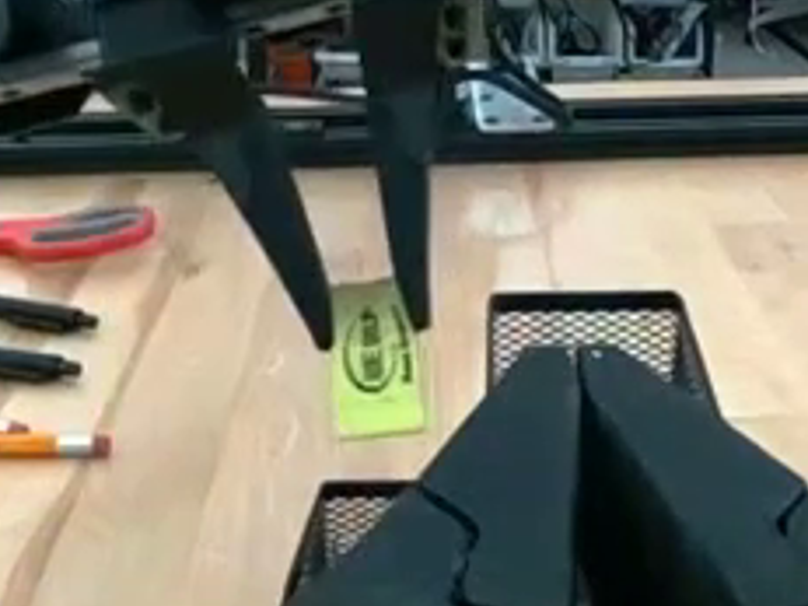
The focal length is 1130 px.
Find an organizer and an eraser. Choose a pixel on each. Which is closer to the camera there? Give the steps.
Organizer: pixel (578, 313), depth ≈ 31.7 cm
Eraser: pixel (376, 366), depth ≈ 25.5 cm
Depths: 25.5 < 31.7
Answer: eraser
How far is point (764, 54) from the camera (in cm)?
357.1
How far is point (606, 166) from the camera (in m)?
0.72
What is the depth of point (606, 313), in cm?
31.7
